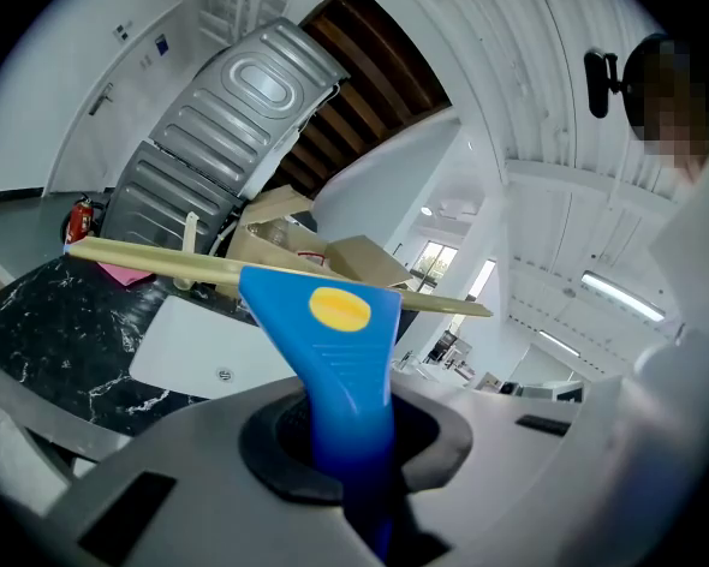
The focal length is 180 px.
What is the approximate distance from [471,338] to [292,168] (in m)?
6.47

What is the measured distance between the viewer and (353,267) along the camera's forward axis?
940mm

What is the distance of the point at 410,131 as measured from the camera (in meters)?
1.51

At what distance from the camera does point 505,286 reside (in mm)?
3045

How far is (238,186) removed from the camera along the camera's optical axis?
0.61 m

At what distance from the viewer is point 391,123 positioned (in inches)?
52.64

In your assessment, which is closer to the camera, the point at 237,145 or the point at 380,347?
the point at 380,347

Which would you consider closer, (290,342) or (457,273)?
(290,342)

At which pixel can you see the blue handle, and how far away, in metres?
(349, 362), 0.079 metres

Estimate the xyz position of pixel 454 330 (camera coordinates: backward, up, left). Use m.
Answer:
(-5.673, -1.621, -3.422)

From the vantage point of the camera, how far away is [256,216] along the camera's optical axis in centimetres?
54.9

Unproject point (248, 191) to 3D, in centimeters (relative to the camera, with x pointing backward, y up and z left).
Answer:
(-67.0, 40.5, 46.4)

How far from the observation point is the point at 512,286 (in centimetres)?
322.7

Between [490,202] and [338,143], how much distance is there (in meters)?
1.71

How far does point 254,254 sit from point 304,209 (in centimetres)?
21.6

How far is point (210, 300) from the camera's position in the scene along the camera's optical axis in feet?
1.45

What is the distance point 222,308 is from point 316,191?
2225 millimetres

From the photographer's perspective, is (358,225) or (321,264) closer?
(321,264)

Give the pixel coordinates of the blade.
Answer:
(166,257)
